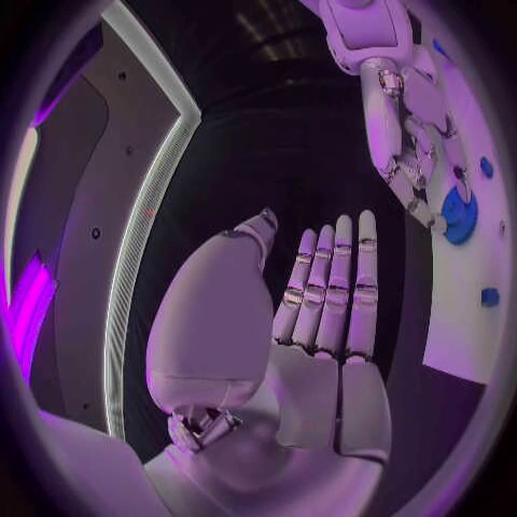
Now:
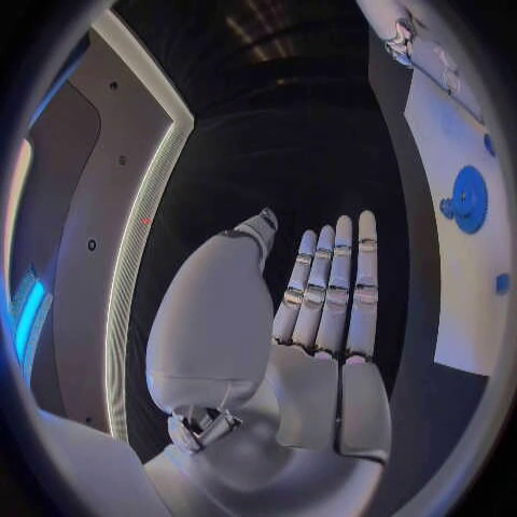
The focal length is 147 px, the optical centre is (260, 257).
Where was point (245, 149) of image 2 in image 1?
[251, 147]
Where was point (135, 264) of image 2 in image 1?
[137, 255]
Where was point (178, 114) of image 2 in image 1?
[185, 108]
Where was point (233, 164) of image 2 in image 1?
[239, 161]
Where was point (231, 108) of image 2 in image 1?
[238, 105]
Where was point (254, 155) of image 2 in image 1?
[260, 154]
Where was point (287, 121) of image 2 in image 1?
[293, 122]
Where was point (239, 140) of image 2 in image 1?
[246, 138]
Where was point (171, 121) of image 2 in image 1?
[179, 114]
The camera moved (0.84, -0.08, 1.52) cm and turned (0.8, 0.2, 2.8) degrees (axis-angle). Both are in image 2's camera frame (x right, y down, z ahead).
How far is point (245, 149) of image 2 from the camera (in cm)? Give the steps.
Same point in image 1: (251, 147)
Lens distortion: too large to triangulate
Depth: about 80.0 cm
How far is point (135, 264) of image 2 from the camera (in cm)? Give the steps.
Same point in image 1: (137, 255)
Lens distortion: too large to triangulate
Depth: about 88.6 cm
